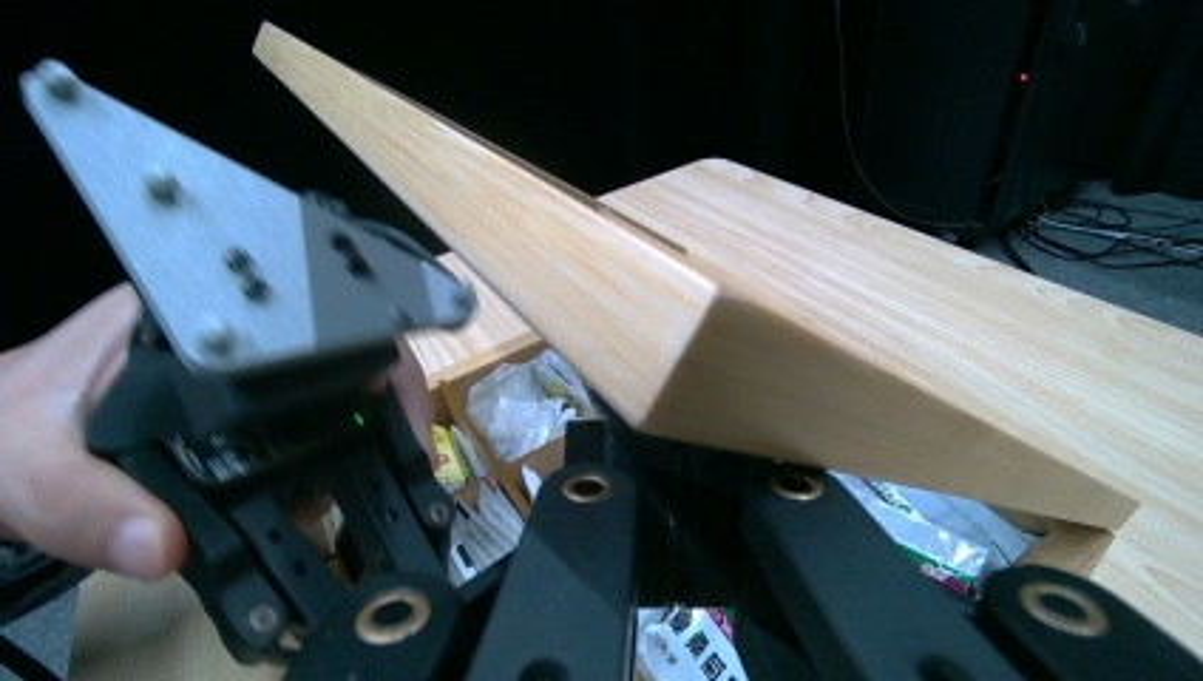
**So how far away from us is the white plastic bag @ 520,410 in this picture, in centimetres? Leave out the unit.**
28.2

